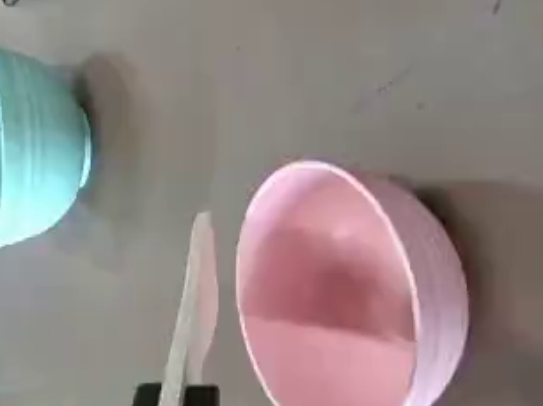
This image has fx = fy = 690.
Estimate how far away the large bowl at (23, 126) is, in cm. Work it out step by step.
Actual size: about 16.5 cm
Opposite edges: (25, 57), (25, 238)
Size in the image = 238 - 57 = 181 px
Distance = focal length * actual size / size in the image = 690 * 16.5 / 181 = 62.9 cm
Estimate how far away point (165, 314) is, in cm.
54.1
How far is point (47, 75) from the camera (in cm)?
63.9
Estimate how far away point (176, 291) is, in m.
0.523
